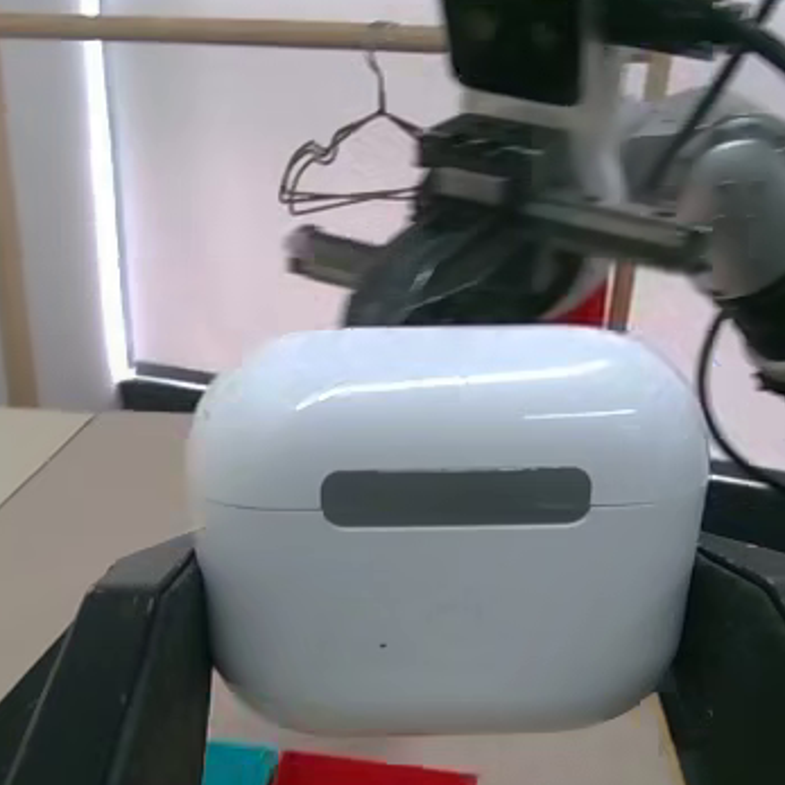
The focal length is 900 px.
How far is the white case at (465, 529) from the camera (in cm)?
8.6
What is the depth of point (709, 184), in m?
0.32
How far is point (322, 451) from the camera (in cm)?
8.2
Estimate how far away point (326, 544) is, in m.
0.08
